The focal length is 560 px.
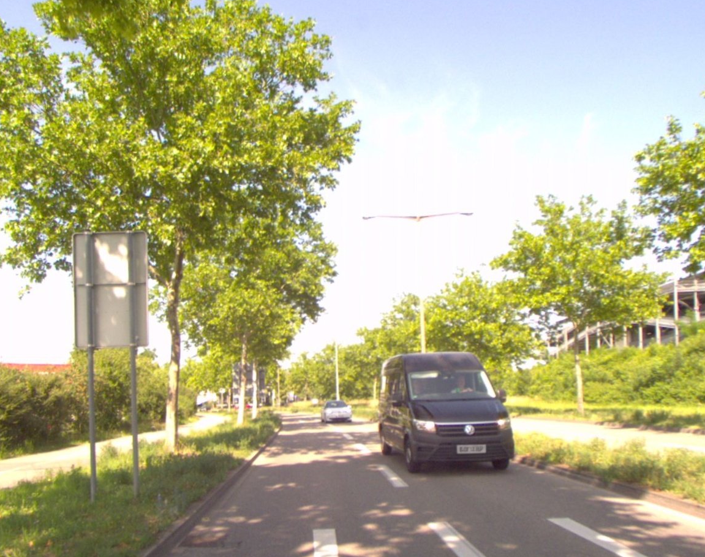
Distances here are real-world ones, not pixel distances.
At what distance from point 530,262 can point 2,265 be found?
90.2 feet

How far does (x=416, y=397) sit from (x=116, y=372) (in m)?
21.7

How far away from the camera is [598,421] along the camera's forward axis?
24.9 metres

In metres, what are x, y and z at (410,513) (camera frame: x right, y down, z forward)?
(0.83, 3.35, 7.62)

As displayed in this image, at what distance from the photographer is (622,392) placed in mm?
47856

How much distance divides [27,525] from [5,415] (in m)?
12.3

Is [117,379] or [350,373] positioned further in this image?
[350,373]

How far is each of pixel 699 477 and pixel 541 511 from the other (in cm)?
247

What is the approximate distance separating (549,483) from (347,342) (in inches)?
2640

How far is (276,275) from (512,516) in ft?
73.8

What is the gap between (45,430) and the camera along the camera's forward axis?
65.9 ft

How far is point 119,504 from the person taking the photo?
709cm

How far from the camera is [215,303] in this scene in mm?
28307

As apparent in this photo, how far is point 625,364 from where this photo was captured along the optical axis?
5748 centimetres

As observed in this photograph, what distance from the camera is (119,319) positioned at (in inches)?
315

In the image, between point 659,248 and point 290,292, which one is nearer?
point 659,248

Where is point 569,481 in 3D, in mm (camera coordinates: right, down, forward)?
(3783, 3540, 9526)

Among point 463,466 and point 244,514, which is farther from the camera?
point 463,466

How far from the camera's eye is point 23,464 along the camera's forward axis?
15033 millimetres

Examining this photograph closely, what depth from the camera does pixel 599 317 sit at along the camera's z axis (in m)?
29.5

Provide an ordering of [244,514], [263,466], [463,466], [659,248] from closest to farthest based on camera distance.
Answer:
[244,514] < [463,466] < [263,466] < [659,248]

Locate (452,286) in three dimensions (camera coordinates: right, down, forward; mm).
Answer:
(8229, 935, 48455)

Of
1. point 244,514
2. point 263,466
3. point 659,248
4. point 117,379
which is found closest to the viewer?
point 244,514
